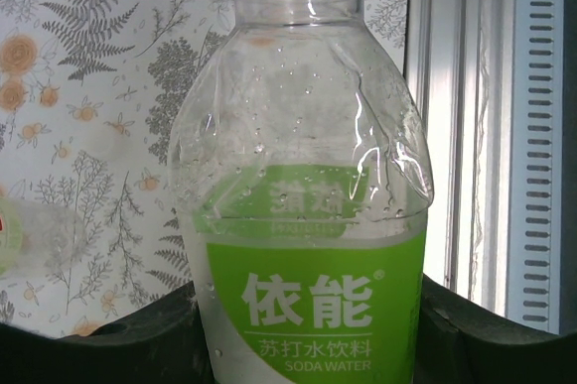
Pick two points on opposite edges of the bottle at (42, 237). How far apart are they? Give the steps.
Physical size ~ 6.3 cm
Endpoints: (42, 204), (42, 274)
Size in pixels = 274 - 204 = 70 px
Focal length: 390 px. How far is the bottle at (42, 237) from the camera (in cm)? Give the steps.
Depth = focal length * physical size / size in pixels = 390 * 6.3 / 70 = 35.1 cm
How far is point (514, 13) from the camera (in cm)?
33.4
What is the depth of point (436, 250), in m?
0.320
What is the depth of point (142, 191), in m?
0.349
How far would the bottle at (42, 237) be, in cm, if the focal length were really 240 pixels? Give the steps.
Depth = focal length * physical size / size in pixels = 240 * 6.3 / 70 = 21.6 cm
